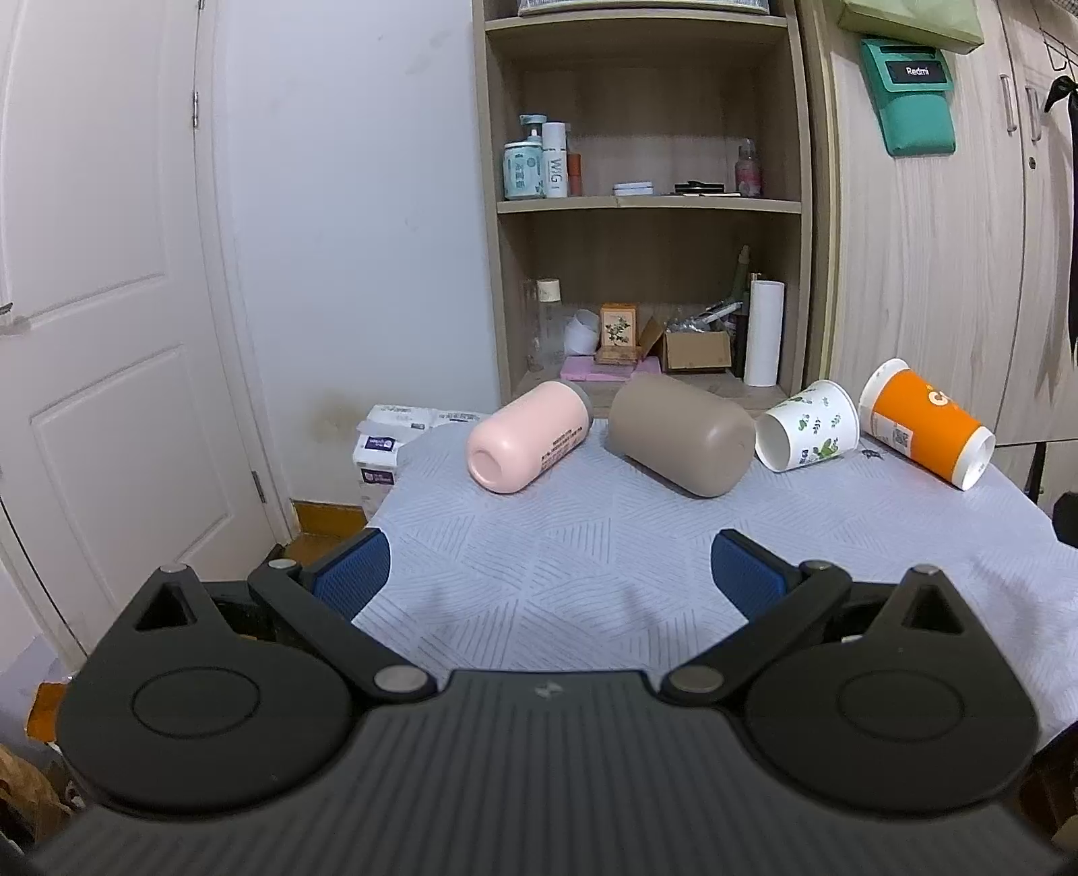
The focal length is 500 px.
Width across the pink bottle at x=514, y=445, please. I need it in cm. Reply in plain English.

5.9 cm or so.

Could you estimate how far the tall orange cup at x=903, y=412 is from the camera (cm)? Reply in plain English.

About 37.7 cm from the camera.

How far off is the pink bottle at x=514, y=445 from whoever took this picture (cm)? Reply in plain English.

Its depth is about 36.9 cm.

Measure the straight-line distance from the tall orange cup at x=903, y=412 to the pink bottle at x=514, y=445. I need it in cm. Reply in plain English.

roughly 35.4 cm

